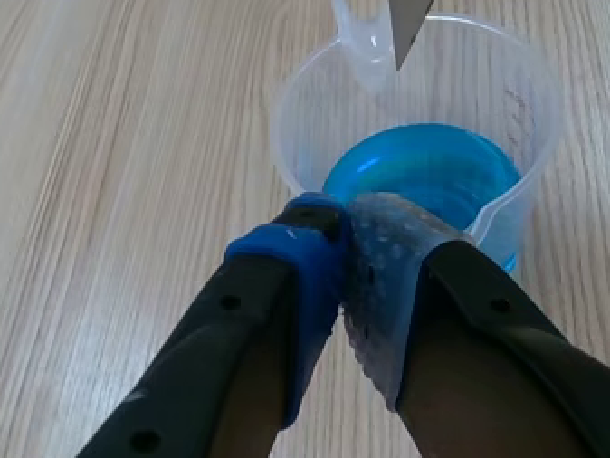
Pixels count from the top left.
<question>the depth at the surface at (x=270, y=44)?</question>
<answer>0.396 m</answer>
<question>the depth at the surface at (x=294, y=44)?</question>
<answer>0.392 m</answer>
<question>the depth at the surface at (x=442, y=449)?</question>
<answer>0.091 m</answer>
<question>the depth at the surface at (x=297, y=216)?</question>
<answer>0.107 m</answer>
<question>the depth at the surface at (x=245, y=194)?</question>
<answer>0.341 m</answer>
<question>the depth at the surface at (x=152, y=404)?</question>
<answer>0.067 m</answer>
